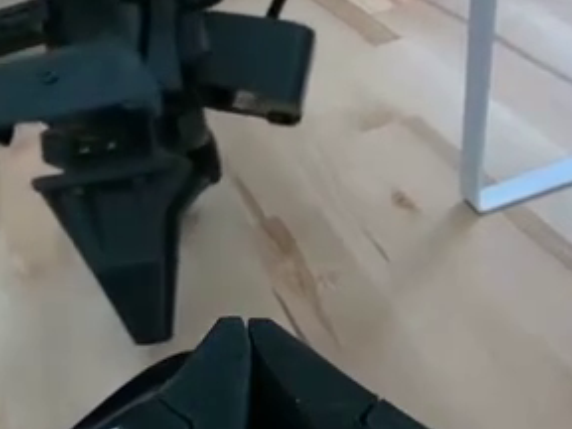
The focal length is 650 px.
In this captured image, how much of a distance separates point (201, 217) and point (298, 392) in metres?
0.28

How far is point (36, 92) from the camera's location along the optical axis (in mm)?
183

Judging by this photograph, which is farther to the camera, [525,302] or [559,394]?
[525,302]

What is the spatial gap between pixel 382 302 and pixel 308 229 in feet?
0.20

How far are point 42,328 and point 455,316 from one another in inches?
7.51

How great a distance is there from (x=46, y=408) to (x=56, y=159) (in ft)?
0.36

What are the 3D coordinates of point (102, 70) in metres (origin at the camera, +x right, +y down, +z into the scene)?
(-0.053, -0.042, 0.184)

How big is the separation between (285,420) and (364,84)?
38.3cm

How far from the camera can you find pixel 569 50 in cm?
44.5

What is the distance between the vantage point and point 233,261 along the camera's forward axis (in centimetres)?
32.6

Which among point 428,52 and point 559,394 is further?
point 428,52

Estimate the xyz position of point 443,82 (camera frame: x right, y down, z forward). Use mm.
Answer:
(98, -84, 433)

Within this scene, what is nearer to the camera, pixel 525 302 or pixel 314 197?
pixel 525 302

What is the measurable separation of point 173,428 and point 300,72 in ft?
0.71

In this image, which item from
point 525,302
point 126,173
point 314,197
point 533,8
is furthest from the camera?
point 533,8

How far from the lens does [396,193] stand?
13.88 inches

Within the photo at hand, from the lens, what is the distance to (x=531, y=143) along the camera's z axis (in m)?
0.37

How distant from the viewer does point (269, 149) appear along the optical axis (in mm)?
399

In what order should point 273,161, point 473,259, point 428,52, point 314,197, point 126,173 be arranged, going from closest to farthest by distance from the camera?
point 126,173
point 473,259
point 314,197
point 273,161
point 428,52

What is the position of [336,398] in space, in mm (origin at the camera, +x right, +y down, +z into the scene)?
(6, 21, 76)

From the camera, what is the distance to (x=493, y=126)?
0.39 metres

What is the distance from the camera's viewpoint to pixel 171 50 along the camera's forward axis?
0.838ft

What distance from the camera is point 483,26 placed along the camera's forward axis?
0.896 ft
